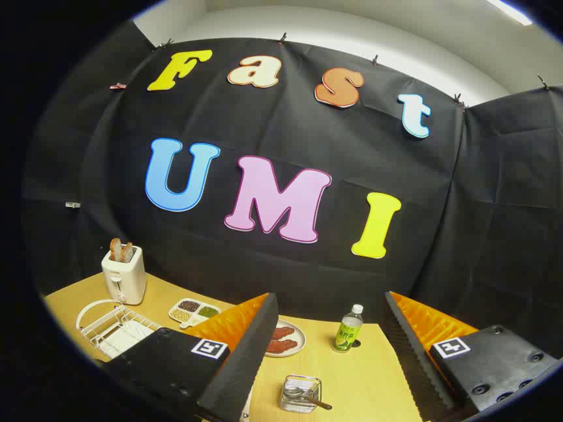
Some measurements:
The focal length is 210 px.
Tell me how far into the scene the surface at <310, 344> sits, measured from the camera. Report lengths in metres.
0.511 m.
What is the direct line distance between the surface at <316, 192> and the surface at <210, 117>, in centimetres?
54.7 cm.
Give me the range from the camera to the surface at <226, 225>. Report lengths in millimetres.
754 mm.
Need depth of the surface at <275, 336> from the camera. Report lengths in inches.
20.2 in.
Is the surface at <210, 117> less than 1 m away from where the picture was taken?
Yes.
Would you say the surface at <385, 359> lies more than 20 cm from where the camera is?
Yes.
